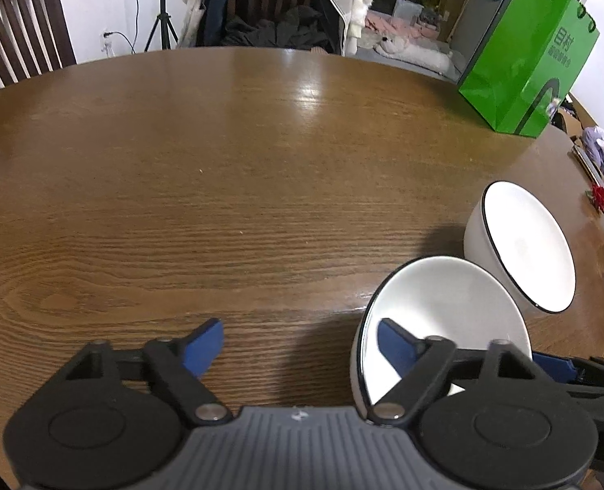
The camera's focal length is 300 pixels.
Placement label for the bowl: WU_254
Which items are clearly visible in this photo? Two white bowls, a table, a green bag, a gripper, a tripod
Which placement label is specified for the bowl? WU_254
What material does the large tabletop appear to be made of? Wood
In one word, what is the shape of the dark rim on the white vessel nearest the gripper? Round
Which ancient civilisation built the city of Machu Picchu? Machu Picchu was built by the Inca civilisation.
How far into the scene is the brown wooden table seen at [221, 160], counting from the camera? No need to be exact. Looks like 24 centimetres.
For this image, is the point at [471, 200] less than 15 centimetres away from the camera? Write 1 for yes and 0 for no. 0
